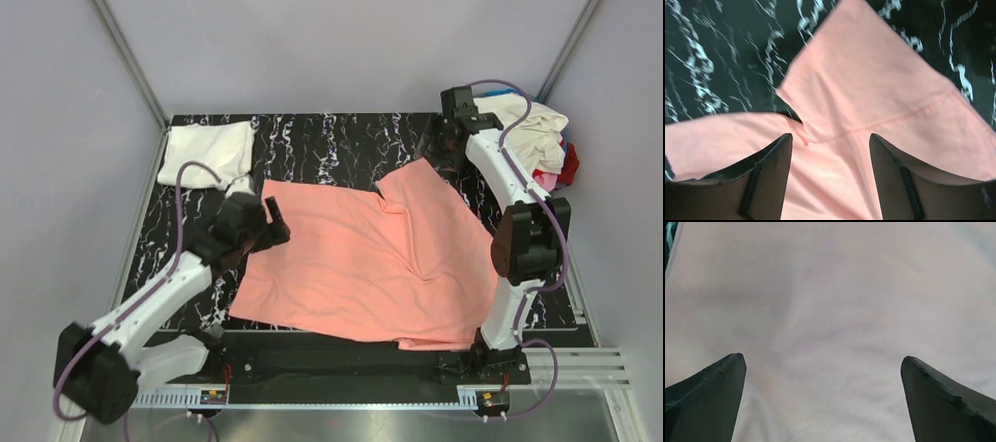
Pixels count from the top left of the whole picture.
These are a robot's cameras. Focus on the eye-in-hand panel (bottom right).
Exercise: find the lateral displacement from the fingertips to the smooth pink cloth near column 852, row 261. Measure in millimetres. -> Right by 21 mm
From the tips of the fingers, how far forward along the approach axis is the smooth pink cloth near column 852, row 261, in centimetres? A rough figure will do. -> 13 cm
